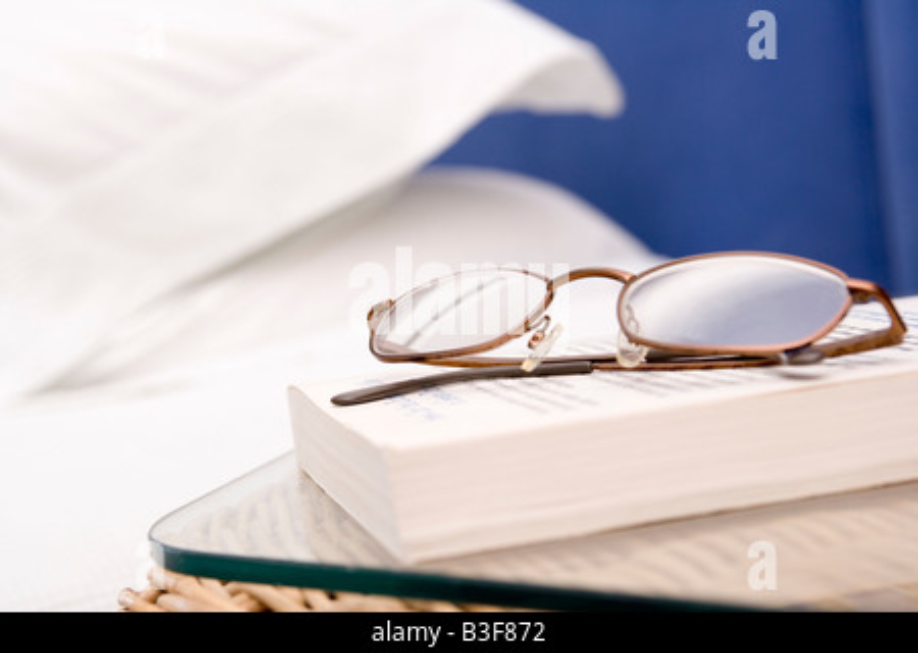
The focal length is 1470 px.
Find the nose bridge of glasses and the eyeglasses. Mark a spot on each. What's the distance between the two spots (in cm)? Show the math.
Nose bridge of glasses: at (590, 276), depth ≈ 37.2 cm
Eyeglasses: at (647, 321), depth ≈ 34.0 cm
Offset in the image plane ≈ 1.5 cm
Depth offset = 37.2 - 34.0 = 3.2 cm
Total distance = √(offset in the image plane² + depth offset²) = √(1.5² + 3.2²) = 3.5 cm
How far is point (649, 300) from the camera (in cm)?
34.7
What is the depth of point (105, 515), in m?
0.397
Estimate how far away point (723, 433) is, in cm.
28.7
